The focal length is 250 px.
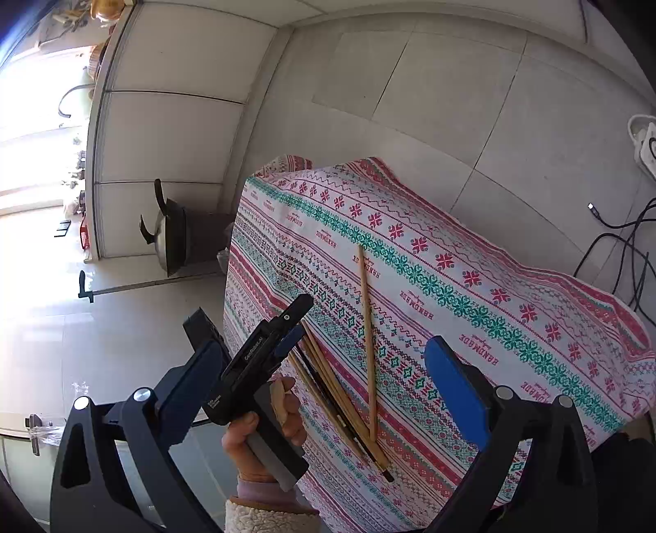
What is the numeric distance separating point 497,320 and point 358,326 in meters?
0.157

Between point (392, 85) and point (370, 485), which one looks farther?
point (392, 85)

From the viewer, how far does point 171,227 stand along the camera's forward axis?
2.712 ft

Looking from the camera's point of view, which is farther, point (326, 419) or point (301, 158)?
point (301, 158)

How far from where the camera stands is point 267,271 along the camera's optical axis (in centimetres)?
42.0

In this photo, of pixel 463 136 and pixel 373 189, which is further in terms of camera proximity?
pixel 463 136

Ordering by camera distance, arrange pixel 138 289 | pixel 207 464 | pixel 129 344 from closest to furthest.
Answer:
pixel 207 464, pixel 129 344, pixel 138 289

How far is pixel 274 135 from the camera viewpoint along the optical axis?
2.938 ft

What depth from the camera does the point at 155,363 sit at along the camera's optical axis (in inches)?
27.53

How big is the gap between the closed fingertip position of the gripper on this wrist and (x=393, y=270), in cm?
13.1

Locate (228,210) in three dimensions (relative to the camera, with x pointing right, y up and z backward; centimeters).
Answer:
(-49.5, 31.5, -122.3)

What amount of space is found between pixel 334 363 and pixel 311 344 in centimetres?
4.9

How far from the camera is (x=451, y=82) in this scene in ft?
1.200

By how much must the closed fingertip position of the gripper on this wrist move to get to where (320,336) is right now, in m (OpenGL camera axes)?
(-0.006, -0.053, -0.207)

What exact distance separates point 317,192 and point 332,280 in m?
0.116

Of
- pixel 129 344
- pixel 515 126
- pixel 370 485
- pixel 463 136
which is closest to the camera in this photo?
pixel 370 485

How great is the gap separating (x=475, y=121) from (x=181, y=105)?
1.030 metres

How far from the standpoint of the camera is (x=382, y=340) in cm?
25.2

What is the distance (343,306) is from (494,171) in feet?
1.176

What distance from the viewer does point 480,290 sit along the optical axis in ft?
0.566

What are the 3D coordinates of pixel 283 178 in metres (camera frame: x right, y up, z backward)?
(-0.071, 0.162, -0.421)

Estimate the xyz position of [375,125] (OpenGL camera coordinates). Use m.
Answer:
(0.126, 0.356, -0.537)

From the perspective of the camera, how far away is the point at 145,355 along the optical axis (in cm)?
70.2

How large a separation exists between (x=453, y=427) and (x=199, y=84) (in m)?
1.231

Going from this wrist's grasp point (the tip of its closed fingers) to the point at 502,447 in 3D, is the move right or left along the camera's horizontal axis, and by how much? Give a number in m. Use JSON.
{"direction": "right", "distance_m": 0.046}

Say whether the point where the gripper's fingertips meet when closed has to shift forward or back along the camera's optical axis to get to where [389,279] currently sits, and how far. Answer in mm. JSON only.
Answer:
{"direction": "forward", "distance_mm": 113}

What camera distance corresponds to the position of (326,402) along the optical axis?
33.3cm
